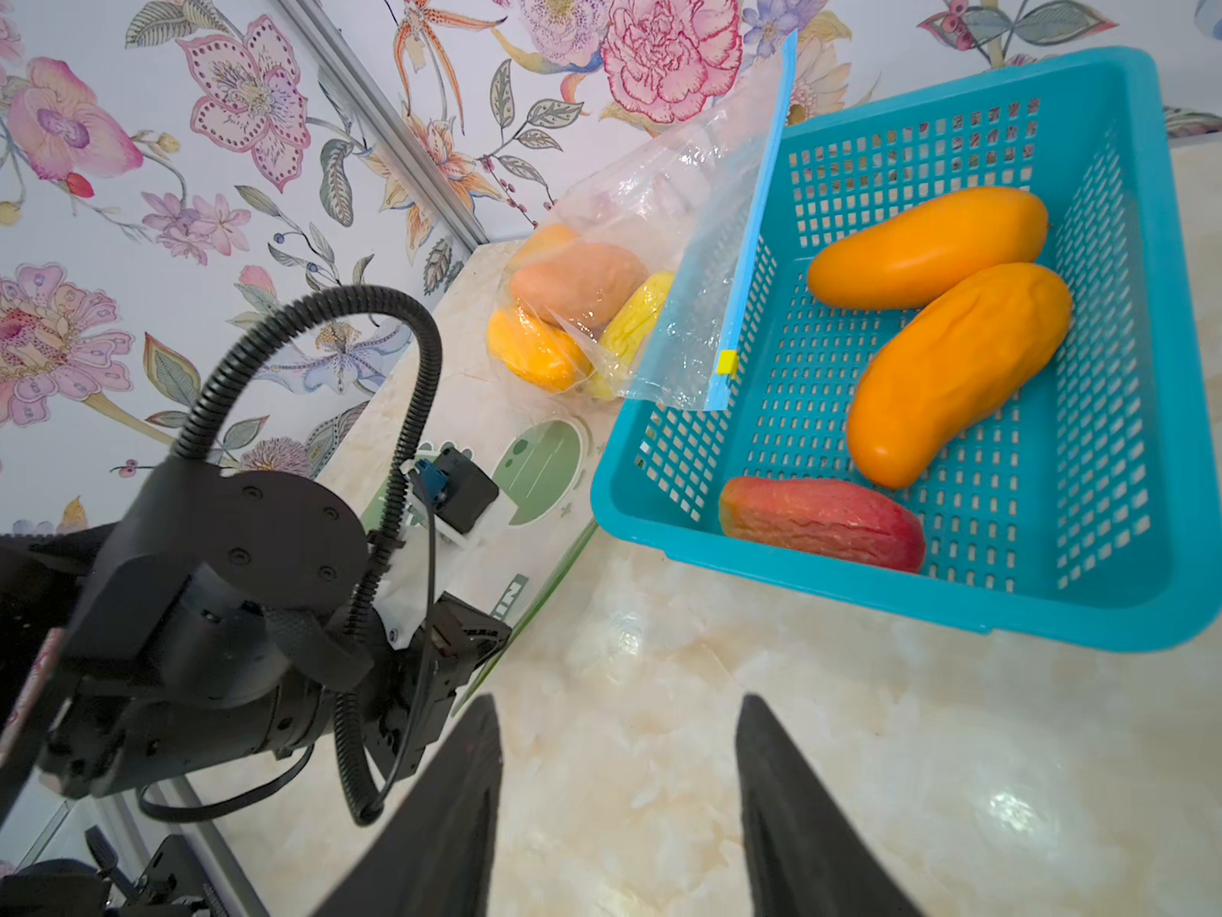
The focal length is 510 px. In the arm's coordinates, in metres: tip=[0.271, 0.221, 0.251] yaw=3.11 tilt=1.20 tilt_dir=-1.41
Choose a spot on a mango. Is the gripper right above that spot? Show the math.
Mango: pixel (838, 520)
Where the gripper would land: (835, 841)
Error right in the picture ≈ 0.043 m
Error up in the picture ≈ 0.134 m
Picture right, in the arm's axes = (cos(yaw), sin(yaw)) = (cos(3.11), sin(3.11)) = (-1.000, 0.032)
Picture up, in the arm's axes = (-sin(yaw), cos(yaw)) = (-0.032, -1.000)
Move = error right × picture right + error up × picture up = 0.043 × (-1.000, 0.032) + 0.134 × (-0.032, -1.000) = (-0.047, -0.133) m
Target = tip + move = (0.271, 0.221) + (-0.047, -0.133) = (0.224, 0.088) m
Length of the move = √((-0.047)² + (-0.133)²) = 0.141 m
Lined up (within 0.02 m)? 0.141 ≥ 0.02, so no
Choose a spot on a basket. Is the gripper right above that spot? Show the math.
Basket: pixel (1067, 510)
Where the gripper would land: (835, 841)
Error right in the picture ≈ 0.152 m
Error up in the picture ≈ 0.127 m
Picture right, in the arm's axes = (cos(yaw), sin(yaw)) = (cos(3.11), sin(3.11)) = (-1.000, 0.032)
Picture up, in the arm's axes = (-sin(yaw), cos(yaw)) = (-0.032, -1.000)
Move = error right × picture right + error up × picture up = 0.152 × (-1.000, 0.032) + 0.127 × (-0.032, -1.000) = (-0.156, -0.122) m
Target = tip + move = (0.271, 0.221) + (-0.156, -0.122) = (0.115, 0.099) m
Length of the move = √((-0.156)² + (-0.122)²) = 0.198 m
Lined up (within 0.02 m)? 0.198 ≥ 0.02, so no
